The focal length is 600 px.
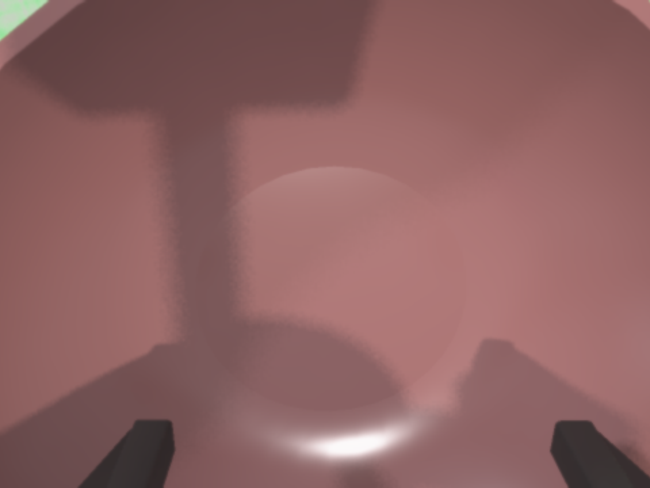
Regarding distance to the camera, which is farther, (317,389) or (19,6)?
(317,389)

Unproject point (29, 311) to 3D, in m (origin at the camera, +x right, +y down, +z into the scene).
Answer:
(-0.070, 0.016, 0.142)

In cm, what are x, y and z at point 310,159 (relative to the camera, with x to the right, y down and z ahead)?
(-0.4, -2.2, 15.5)

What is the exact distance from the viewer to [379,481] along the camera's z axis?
18.5 cm

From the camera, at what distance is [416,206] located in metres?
0.161

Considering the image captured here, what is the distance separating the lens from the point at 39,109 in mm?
113

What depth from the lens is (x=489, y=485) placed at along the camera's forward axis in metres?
0.177

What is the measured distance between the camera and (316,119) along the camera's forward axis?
0.149 meters

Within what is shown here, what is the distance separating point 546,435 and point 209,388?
98 mm

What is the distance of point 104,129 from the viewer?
12.9cm

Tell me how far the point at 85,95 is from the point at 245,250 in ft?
0.198

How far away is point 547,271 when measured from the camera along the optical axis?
0.163 meters

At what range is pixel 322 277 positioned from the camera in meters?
0.168

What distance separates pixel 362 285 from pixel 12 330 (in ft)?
0.291

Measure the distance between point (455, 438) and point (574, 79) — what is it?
11.1 centimetres

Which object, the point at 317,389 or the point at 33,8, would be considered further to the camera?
the point at 317,389
